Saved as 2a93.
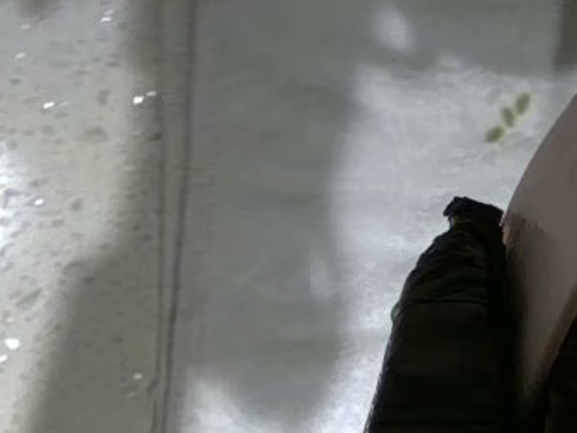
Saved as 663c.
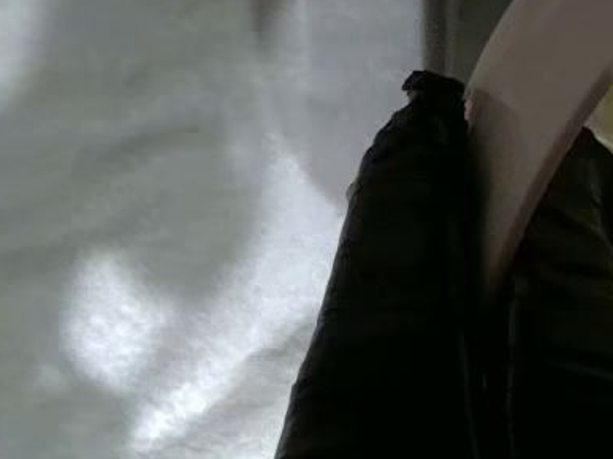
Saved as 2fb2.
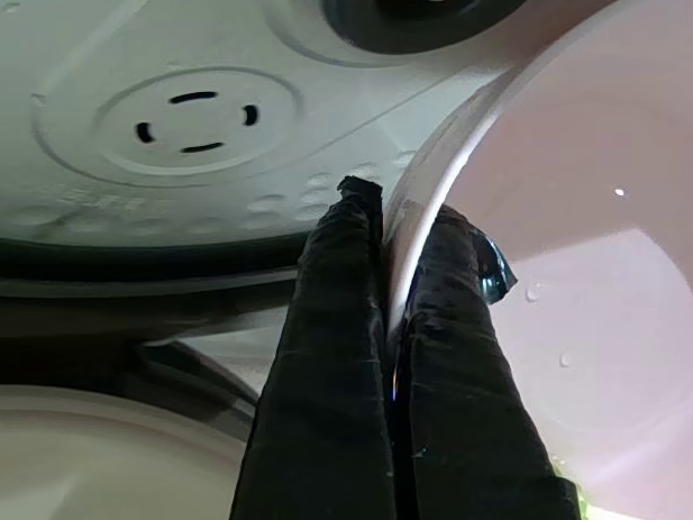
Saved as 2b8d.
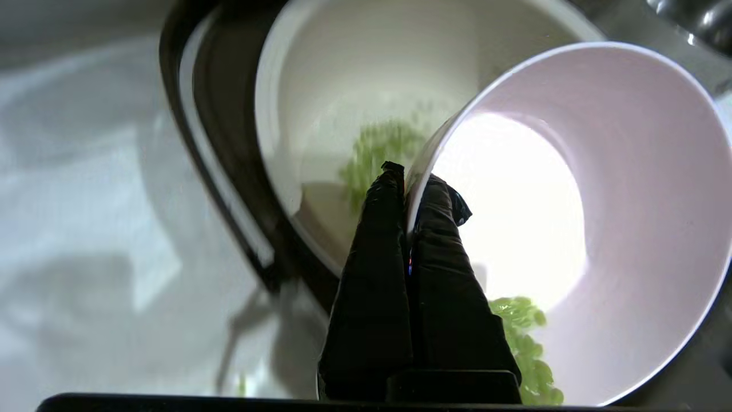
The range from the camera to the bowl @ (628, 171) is 17.3cm.
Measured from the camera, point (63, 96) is 30.8cm away.
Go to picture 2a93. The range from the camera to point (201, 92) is 34.3cm.
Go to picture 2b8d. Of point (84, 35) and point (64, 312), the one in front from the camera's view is point (64, 312).
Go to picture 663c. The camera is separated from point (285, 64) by 35.3cm.
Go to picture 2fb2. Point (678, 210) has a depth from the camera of 18.0cm.
